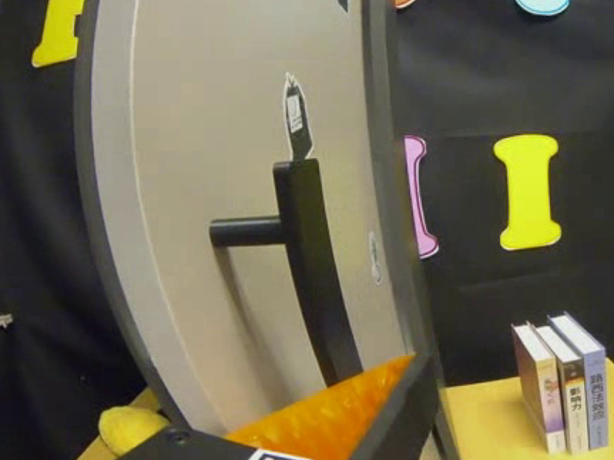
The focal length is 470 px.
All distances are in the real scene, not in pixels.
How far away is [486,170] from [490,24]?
38.7cm

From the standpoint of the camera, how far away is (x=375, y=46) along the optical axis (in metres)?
0.407

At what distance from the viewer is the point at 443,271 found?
1023 millimetres

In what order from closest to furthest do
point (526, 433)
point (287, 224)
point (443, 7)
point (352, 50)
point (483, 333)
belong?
point (287, 224)
point (352, 50)
point (526, 433)
point (443, 7)
point (483, 333)

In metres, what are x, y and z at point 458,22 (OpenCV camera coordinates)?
(0.308, -0.527, 0.885)

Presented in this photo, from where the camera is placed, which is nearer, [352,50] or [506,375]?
[352,50]

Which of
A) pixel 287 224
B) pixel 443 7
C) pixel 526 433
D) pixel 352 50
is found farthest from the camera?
pixel 443 7

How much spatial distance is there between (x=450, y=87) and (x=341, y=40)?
0.673 metres

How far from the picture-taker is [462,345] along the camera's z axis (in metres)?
1.065

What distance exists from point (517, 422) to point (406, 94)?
2.609 feet

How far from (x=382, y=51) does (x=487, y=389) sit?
0.805 meters

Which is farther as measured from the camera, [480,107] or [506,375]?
[506,375]

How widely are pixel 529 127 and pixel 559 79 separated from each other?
157 mm

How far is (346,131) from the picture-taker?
0.352 meters

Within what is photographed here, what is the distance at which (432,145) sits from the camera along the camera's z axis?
3.139 ft

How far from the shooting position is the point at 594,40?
2.763 feet

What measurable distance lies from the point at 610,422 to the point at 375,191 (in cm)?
65.1

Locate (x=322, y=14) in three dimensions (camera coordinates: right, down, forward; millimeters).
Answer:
(-1, -166, 293)

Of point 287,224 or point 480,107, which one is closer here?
point 287,224

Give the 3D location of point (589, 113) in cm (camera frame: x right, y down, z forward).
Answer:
(65.2, -30.9, 88.7)

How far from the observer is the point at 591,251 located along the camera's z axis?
3.168 ft

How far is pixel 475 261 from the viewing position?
3.310 feet

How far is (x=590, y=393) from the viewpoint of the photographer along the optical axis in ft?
1.794
